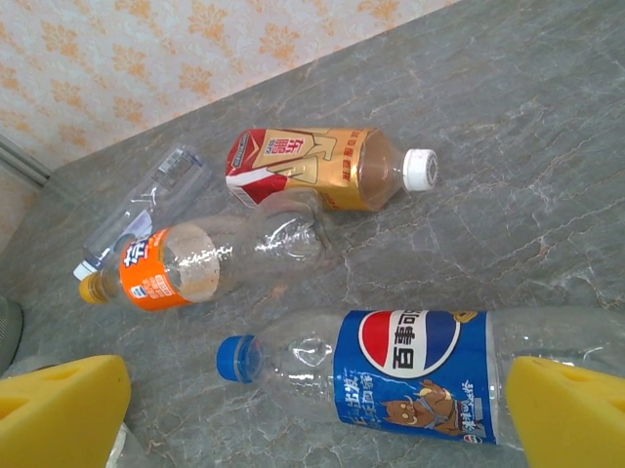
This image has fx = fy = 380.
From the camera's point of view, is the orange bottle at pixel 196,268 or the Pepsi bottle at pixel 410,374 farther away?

the orange bottle

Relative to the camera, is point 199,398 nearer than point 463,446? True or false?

false

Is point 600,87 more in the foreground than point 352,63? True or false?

true

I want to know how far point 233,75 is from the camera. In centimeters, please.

55.2 cm

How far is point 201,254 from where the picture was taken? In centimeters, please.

29.4 cm

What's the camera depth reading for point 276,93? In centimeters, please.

50.8 cm

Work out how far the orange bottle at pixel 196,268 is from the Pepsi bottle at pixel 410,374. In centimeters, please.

18.2 cm

